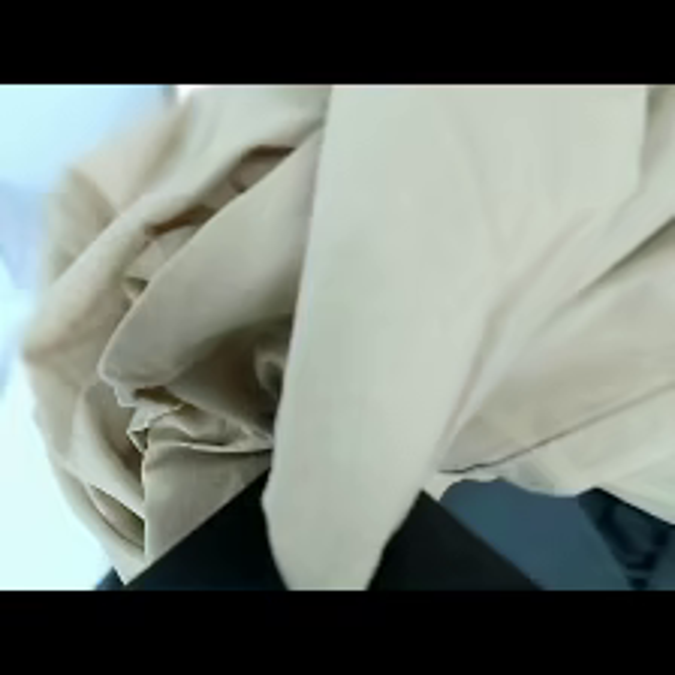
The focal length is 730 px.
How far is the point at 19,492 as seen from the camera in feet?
1.460

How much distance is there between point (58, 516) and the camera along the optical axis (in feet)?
1.419

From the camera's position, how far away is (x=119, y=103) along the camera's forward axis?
377mm

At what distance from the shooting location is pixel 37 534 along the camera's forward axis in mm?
442

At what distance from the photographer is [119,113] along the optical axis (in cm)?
37.8

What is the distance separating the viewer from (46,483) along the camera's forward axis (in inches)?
17.12

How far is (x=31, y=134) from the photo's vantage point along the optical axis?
0.400 meters

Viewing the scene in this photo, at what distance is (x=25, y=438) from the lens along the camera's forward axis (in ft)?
1.438

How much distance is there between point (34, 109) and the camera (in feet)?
1.310
